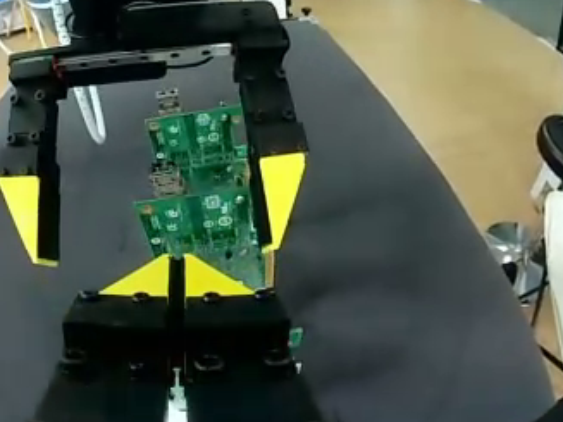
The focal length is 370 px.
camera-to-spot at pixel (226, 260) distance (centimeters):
21
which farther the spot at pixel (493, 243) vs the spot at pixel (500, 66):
spot at pixel (500, 66)
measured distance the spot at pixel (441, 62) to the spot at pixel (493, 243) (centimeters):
147
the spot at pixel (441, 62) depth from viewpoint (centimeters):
216
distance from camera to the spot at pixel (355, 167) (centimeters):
40
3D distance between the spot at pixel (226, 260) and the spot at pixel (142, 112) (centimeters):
37
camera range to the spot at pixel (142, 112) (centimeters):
49
